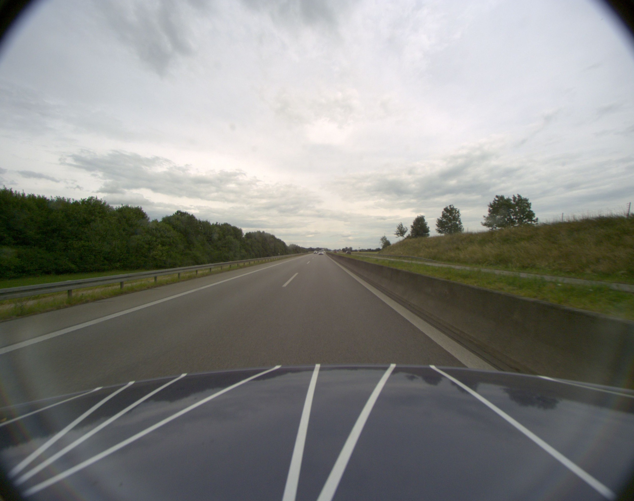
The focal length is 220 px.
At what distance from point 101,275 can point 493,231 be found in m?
62.9

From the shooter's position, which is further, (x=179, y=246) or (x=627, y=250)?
(x=179, y=246)

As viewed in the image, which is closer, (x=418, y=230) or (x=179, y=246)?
(x=179, y=246)

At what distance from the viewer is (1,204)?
3444 cm

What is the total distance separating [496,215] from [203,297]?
42.4 metres

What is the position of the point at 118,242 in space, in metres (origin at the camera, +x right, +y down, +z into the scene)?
(-39.39, -2.18, 44.00)

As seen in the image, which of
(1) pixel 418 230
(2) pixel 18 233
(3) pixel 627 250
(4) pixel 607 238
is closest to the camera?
(3) pixel 627 250

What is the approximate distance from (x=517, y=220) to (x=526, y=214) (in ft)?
4.24

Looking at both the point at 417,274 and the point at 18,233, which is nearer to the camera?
the point at 417,274

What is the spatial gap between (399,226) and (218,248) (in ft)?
195

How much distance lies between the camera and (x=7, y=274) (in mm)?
29914

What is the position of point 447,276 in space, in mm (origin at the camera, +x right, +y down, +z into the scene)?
(3619, 645, 6257)

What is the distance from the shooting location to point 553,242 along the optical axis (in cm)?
2172

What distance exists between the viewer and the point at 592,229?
19374mm

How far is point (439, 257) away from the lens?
36306 mm

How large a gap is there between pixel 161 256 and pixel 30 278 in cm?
1890

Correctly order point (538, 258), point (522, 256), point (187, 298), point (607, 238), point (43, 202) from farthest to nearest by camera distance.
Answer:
1. point (43, 202)
2. point (522, 256)
3. point (538, 258)
4. point (607, 238)
5. point (187, 298)

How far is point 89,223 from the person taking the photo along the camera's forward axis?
4770 centimetres

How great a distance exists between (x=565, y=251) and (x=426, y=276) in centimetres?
2134

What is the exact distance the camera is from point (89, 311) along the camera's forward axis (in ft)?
22.6

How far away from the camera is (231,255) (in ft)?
240

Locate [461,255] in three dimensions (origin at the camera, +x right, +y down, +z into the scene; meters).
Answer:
(20.71, 0.30, 32.14)

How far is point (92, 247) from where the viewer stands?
40116 millimetres
